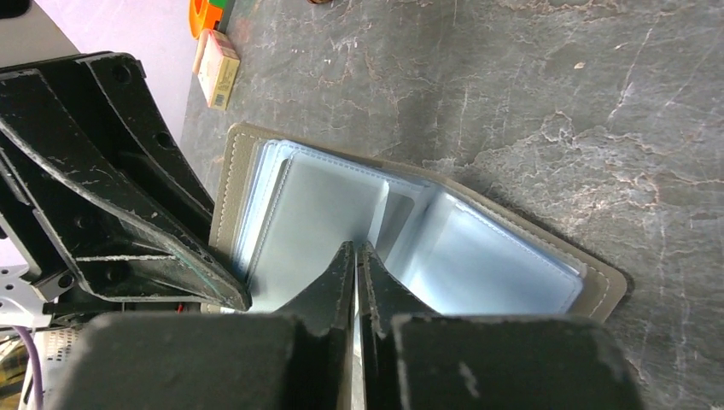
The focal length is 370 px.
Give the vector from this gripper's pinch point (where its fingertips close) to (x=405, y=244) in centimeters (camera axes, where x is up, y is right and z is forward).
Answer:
(0.0, 2.1, 0.7)

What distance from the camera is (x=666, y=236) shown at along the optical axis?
10.6cm

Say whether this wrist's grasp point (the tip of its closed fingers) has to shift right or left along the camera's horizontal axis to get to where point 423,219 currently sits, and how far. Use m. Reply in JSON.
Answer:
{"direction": "right", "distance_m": 0.028}

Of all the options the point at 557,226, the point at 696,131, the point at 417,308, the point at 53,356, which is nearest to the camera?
the point at 417,308

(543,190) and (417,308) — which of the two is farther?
(543,190)

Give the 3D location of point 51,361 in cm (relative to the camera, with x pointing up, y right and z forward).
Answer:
(-29.0, -57.5, 68.2)

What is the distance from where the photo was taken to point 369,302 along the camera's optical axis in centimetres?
8.6

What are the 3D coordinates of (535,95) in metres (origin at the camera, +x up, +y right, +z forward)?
(0.042, 0.067, 0.140)

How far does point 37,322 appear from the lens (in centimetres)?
38.5

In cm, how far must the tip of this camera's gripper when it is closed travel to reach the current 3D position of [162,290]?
9.4

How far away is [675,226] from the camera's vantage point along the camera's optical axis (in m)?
0.104

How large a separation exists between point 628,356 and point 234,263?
0.465 ft

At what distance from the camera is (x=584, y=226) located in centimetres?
12.3

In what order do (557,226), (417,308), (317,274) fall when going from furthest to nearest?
1. (317,274)
2. (557,226)
3. (417,308)

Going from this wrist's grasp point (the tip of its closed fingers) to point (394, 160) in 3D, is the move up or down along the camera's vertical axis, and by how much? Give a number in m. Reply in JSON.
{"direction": "up", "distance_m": 0.042}

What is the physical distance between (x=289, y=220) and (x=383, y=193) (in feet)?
0.124

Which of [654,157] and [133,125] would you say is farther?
[133,125]

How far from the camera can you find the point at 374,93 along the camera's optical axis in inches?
8.65

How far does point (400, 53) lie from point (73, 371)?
203mm

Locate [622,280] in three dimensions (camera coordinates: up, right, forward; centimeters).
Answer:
(-2.3, 8.1, 11.3)

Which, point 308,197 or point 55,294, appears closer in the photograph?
point 308,197

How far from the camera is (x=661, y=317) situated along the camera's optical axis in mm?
105

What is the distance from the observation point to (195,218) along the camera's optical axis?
16.3cm

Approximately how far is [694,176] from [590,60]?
50 millimetres

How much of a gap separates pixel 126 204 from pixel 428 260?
12.4 cm

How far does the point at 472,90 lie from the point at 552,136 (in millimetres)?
44

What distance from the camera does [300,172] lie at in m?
0.135
